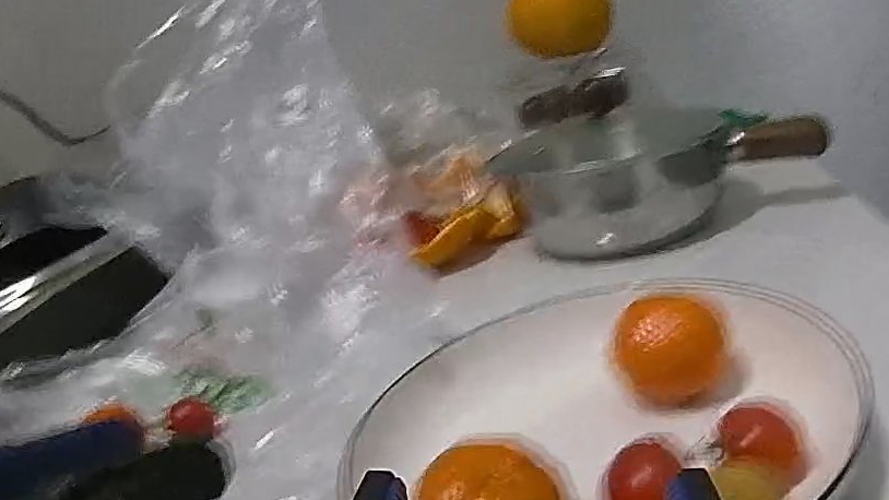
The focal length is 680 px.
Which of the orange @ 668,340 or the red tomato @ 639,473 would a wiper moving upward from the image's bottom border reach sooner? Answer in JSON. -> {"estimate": "the red tomato"}
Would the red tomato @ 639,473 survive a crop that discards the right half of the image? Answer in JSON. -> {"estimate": "no"}
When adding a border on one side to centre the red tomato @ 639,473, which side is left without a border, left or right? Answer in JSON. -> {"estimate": "left"}
